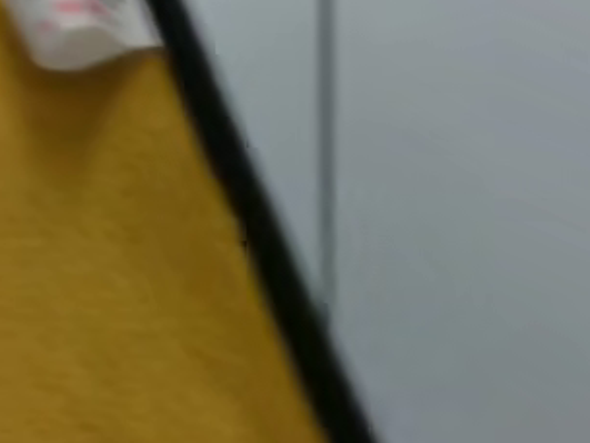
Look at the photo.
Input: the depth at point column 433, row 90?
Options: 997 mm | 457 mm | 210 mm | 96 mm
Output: 457 mm
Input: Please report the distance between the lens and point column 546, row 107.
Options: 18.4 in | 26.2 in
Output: 18.4 in
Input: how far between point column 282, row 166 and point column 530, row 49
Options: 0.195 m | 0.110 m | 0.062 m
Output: 0.110 m
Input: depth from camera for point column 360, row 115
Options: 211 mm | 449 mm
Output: 449 mm
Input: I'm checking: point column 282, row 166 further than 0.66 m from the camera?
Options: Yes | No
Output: No
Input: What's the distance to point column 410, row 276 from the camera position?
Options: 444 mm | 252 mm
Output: 444 mm
